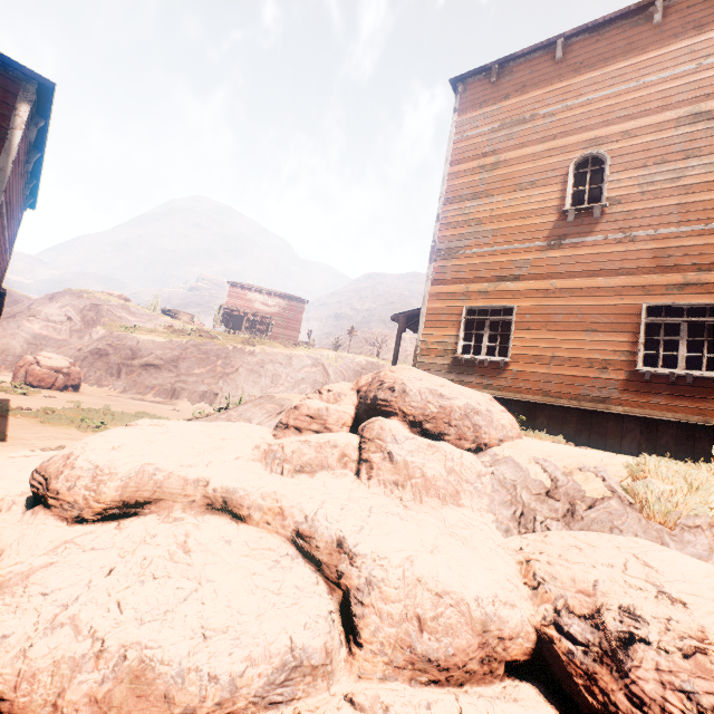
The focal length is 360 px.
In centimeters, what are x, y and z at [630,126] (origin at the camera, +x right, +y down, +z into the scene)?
(666, -561, 869)

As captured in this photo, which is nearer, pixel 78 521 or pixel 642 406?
pixel 78 521

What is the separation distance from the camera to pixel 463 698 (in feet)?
7.23

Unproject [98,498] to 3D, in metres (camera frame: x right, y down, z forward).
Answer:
(-2.06, 1.13, 2.85)

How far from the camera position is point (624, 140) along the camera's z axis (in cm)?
873

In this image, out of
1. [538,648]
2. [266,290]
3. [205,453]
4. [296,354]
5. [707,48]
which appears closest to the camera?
[538,648]

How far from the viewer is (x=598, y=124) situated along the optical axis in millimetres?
9141

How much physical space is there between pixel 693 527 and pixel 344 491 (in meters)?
3.04

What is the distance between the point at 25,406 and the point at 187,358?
1410 cm

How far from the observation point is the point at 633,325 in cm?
788

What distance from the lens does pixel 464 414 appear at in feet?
15.5

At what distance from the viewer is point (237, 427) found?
18.6ft

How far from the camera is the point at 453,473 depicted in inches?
160

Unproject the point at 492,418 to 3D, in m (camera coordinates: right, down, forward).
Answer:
(1.91, 0.87, 5.04)

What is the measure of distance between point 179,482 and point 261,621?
1.40m

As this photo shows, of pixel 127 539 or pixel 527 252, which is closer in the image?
pixel 127 539

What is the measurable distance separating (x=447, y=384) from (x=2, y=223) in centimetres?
967

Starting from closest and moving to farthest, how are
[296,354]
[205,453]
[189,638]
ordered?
1. [189,638]
2. [205,453]
3. [296,354]

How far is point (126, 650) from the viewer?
6.41 feet

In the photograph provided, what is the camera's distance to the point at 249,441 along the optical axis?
15.8 feet

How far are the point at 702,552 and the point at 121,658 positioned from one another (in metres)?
4.10

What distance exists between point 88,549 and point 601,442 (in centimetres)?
905

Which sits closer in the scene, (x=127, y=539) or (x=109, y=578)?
(x=109, y=578)
